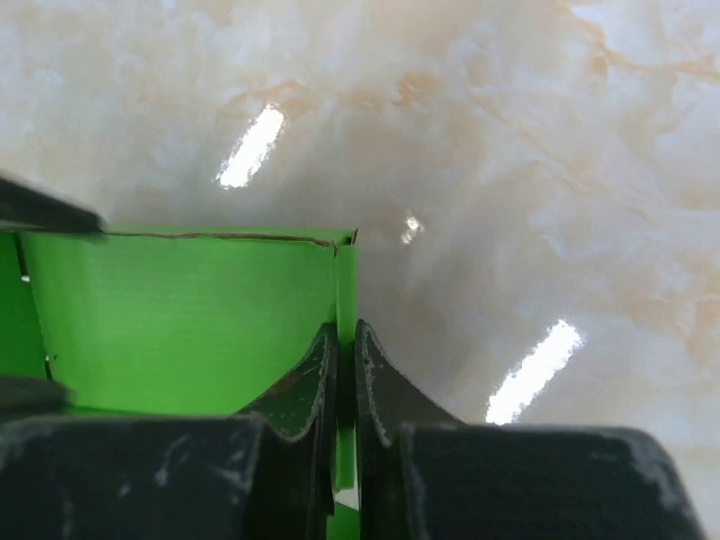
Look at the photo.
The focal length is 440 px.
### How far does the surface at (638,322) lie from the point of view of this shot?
14.3 centimetres

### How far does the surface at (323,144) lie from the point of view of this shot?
16.2 centimetres

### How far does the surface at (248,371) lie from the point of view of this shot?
16.3 centimetres

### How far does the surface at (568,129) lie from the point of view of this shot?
14.5 centimetres

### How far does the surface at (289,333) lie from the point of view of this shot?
15.5 centimetres

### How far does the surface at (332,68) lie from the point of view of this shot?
16.0 centimetres

